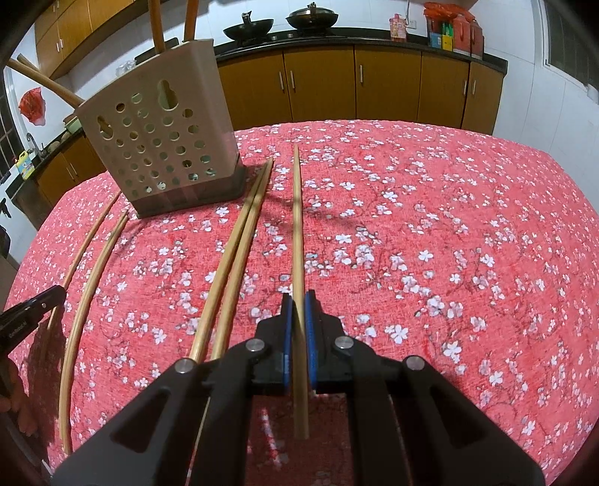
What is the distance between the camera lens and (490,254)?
0.13 meters

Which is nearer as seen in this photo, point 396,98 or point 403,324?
point 403,324

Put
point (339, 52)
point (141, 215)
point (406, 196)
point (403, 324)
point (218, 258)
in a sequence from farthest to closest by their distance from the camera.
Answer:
point (339, 52)
point (141, 215)
point (406, 196)
point (218, 258)
point (403, 324)

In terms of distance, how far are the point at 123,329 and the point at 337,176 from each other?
0.735ft

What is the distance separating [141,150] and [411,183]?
243mm

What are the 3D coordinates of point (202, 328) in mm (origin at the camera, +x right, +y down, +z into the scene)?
(-57, 50, 120)

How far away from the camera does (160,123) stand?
5.33 inches

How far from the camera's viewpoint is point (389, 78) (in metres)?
0.99

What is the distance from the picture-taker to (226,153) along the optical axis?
17.2cm

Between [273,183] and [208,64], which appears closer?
[208,64]

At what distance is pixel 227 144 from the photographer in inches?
6.87

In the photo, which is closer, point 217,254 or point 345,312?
point 345,312

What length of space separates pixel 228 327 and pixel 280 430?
0.215ft

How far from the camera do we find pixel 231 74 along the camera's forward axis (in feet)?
3.12

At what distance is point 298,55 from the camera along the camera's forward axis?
90.3cm

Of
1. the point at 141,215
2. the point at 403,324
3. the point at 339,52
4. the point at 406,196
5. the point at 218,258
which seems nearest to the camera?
the point at 403,324

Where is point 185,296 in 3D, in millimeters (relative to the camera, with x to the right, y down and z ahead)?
(-77, 36, 140)

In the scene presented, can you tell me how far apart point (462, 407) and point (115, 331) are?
20.4cm

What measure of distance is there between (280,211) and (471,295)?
0.15 m

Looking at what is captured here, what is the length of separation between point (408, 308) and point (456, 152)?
23.9 cm

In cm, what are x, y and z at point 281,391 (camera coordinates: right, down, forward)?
(-0.5, 4.6, 6.0)

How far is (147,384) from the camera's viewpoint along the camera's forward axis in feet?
0.33

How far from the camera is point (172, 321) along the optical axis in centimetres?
12.8
